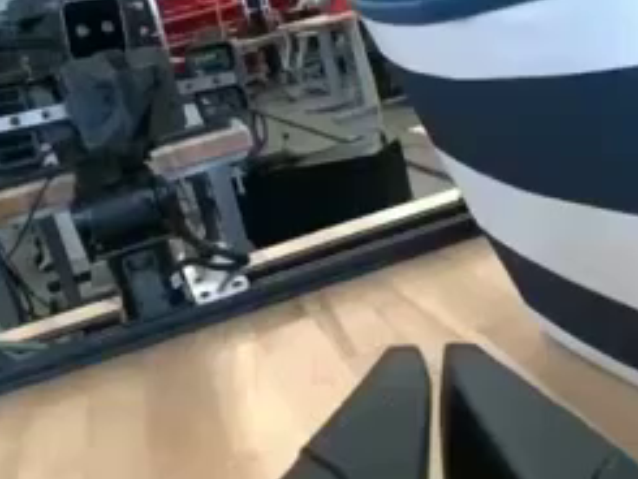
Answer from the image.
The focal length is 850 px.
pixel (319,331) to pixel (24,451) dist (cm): 23
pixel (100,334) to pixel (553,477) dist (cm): 72
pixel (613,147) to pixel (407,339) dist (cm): 32
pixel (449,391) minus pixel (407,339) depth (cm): -52
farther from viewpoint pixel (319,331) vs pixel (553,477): pixel (319,331)
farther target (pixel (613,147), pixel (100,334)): pixel (100,334)
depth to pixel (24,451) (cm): 60
